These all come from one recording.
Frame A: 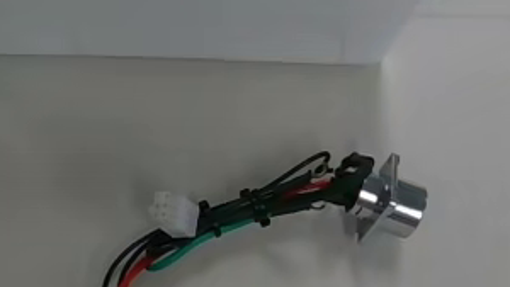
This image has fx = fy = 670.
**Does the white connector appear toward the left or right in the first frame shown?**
left

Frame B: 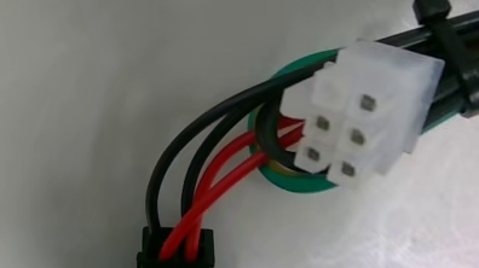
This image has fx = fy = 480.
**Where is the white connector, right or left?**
right

